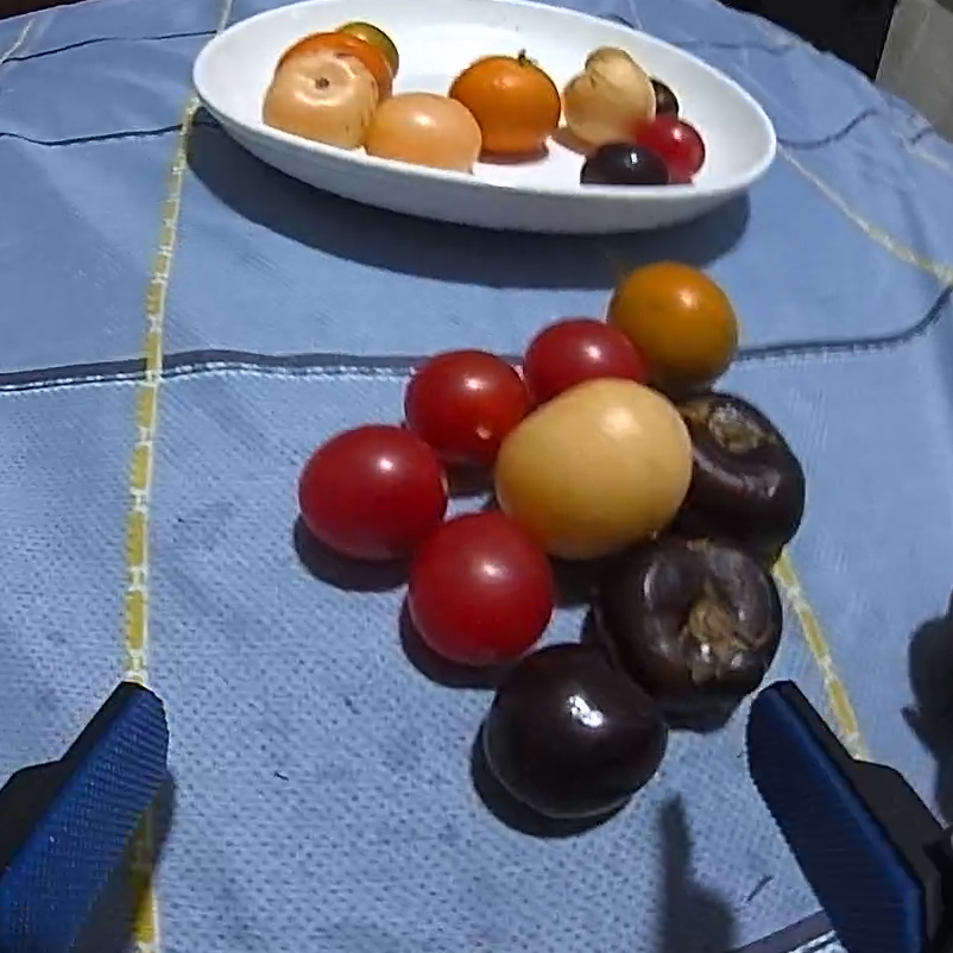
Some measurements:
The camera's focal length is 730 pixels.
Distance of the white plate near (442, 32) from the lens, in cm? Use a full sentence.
The camera sees the white plate near (442, 32) at a depth of 35 cm.
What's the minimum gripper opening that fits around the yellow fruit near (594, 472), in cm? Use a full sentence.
To fit around the yellow fruit near (594, 472), the fingers should spread 4 cm.
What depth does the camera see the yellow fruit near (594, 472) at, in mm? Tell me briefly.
The yellow fruit near (594, 472) sits 140 mm from the camera.
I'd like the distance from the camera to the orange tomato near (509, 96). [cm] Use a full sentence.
The camera is separated from the orange tomato near (509, 96) by 25 cm.
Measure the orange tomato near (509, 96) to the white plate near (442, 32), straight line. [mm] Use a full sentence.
The vector from the orange tomato near (509, 96) to the white plate near (442, 32) has a length of 149 mm.
